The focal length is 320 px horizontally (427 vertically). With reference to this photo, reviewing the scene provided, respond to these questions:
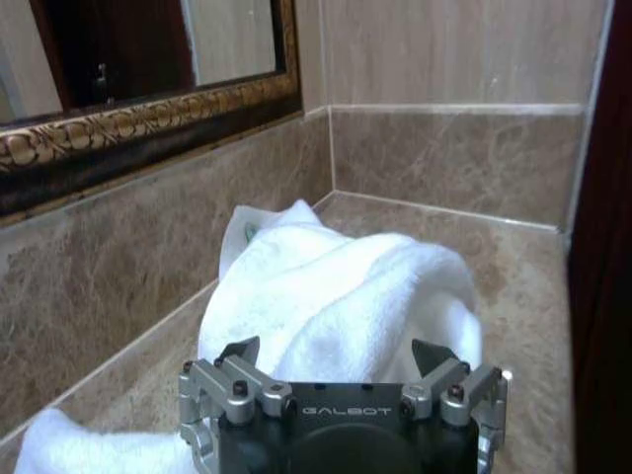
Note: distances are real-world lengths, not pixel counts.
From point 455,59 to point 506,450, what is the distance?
391 millimetres

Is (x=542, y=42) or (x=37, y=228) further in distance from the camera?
(x=542, y=42)

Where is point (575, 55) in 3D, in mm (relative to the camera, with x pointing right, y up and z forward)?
(310, 166, 385)

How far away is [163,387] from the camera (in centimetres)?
28.4

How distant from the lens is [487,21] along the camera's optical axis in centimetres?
42.4

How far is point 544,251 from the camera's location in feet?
1.307

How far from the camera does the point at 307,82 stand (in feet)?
1.764

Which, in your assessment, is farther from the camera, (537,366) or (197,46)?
(197,46)

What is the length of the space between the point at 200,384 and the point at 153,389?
18.1 centimetres

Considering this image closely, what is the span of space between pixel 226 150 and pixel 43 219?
0.192 metres

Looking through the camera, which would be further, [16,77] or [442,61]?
[16,77]

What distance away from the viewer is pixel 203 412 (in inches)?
5.89

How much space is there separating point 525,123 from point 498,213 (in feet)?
0.319

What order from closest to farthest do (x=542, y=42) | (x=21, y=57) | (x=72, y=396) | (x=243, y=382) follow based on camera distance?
(x=243, y=382) → (x=72, y=396) → (x=542, y=42) → (x=21, y=57)

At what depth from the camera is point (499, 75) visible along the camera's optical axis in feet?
1.419

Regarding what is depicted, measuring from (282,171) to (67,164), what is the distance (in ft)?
0.906

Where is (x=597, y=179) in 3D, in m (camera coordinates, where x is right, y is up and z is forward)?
(0.341, 0.055, 0.388)

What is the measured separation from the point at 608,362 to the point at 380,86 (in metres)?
0.448

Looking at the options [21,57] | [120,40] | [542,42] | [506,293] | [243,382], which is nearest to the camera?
[243,382]

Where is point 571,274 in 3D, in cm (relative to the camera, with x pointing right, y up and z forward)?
(34.2, -3.5, 43.1)

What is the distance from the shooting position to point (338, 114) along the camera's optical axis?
1.874 ft

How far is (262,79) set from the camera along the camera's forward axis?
42.8 cm

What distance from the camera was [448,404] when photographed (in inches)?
4.66
